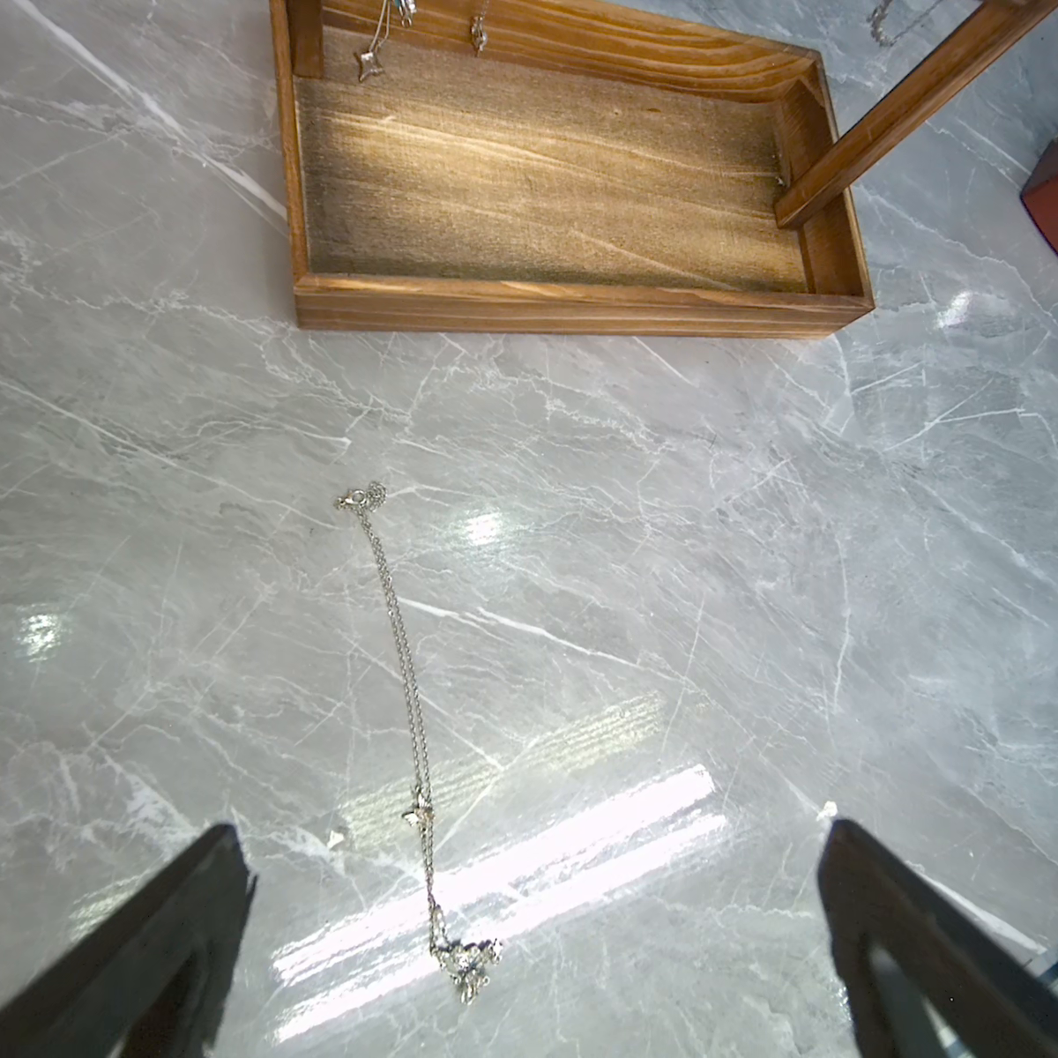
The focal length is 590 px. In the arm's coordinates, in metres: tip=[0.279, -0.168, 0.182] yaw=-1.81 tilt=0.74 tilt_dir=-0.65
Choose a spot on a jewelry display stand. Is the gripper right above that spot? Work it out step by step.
Jewelry display stand: at (576, 167)
Where the gripper would land: (404, 727)
Error right in the picture ≈ 0.080 m
Error up in the picture ≈ 0.268 m
Picture right, in the arm's axes = (cos(yaw), sin(yaw)) = (cos(-1.81), sin(-1.81)) = (-0.237, -0.972)
Picture up, in the arm's axes = (-sin(yaw), cos(yaw)) = (0.972, -0.237)
Move = error right * picture right + error up * picture up = 0.080 * (-0.237, -0.972) + 0.268 * (0.972, -0.237) = (0.242, -0.141) m
Goal = tip + move = (0.279, -0.168) + (0.242, -0.141) = (0.521, -0.309) m
Distance to move = sqrt(0.242^2 + (-0.141)^2) = 0.280 m
Lined up (within 0.02 m)? 0.280 >= 0.02, so no
